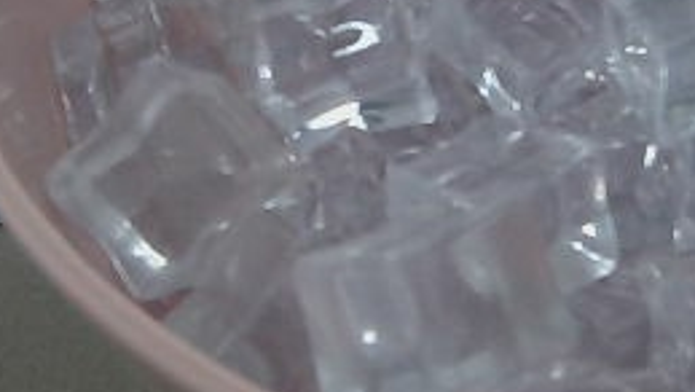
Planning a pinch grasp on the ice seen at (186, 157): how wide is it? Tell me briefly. Edge to edge, the ice seen at (186, 157) spans 2.8 cm.
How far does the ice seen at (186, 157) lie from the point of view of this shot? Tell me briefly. The z-distance from the camera to the ice seen at (186, 157) is 16.5 cm.
